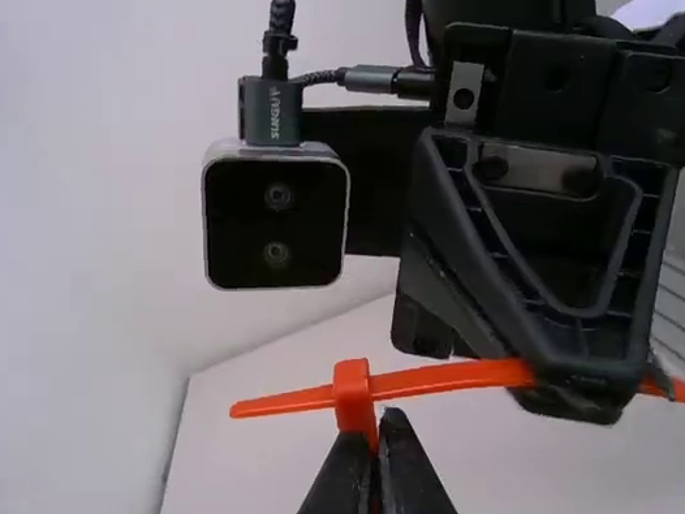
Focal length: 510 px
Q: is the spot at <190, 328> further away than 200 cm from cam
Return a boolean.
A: false
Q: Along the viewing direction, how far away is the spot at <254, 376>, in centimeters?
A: Depth: 89.7 cm.
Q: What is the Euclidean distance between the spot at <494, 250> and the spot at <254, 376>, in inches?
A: Looks like 33.2 in.
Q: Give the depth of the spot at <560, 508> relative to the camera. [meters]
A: Somewhere near 0.481 m.
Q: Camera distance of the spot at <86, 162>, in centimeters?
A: Approximately 81.6 cm.
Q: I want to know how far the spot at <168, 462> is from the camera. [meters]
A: I'd estimate 0.793 m.
